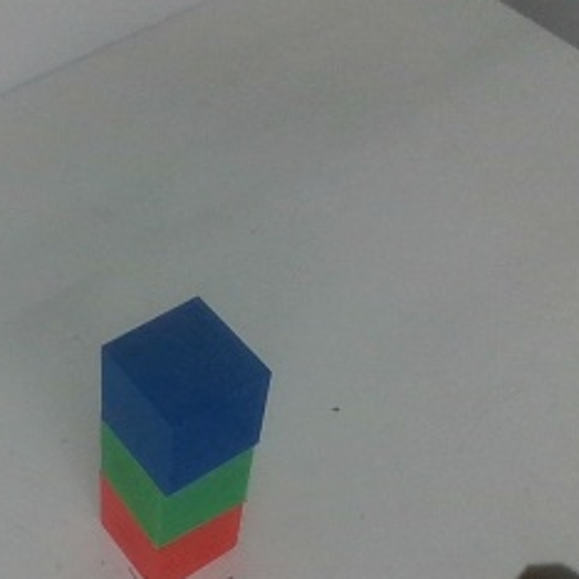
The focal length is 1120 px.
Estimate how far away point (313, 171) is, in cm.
71.8
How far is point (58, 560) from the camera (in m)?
0.559
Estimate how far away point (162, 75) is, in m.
0.780
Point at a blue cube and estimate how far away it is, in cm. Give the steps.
Position in the image: (186, 382)
Opposite edges: (143, 324), (225, 460)
Size in pixels = √((225 - 143)² + (460 - 324)²) = 159 px
Real size ≈ 6.8 cm
Depth = focal length × real size / size in pixels = 1120 × 6.8 / 159 = 47.9 cm
